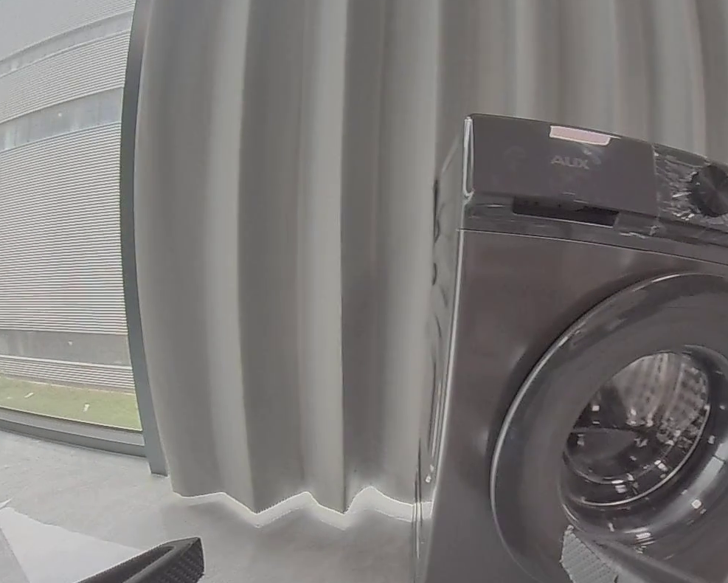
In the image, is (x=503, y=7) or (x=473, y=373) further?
(x=503, y=7)

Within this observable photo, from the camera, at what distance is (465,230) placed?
0.388 metres

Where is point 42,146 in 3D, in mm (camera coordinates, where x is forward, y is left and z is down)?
(1024, 1059, -517)

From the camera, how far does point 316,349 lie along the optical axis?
83.3cm

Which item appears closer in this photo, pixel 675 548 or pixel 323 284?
pixel 675 548

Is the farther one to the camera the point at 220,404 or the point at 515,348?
the point at 220,404

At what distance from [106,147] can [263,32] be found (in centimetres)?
59.3

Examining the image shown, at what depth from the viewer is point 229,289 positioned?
792 millimetres

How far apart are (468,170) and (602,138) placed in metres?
0.157

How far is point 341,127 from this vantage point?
2.439 feet

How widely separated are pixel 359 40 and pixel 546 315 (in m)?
0.675

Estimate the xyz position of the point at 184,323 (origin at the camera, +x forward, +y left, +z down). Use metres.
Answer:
(0.840, 0.416, 0.067)

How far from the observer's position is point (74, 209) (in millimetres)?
1037

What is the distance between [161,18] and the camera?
0.723 meters

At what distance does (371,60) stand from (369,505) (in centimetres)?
107.8

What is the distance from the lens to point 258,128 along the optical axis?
2.517 feet

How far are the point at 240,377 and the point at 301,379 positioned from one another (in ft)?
0.470

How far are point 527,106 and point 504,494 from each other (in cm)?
76.1

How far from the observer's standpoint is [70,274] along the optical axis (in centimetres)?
108.5

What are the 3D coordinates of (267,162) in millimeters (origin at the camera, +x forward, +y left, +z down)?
(788, 202, -274)

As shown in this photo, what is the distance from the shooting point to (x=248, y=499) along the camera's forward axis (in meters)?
0.845
